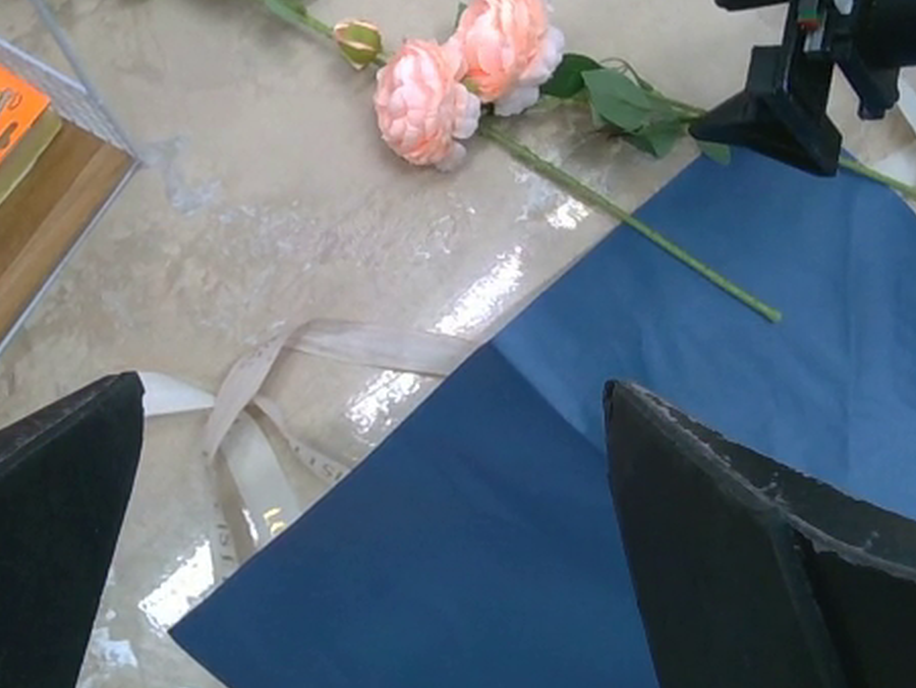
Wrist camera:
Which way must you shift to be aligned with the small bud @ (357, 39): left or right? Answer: left
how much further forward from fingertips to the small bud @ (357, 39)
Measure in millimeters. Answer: 352
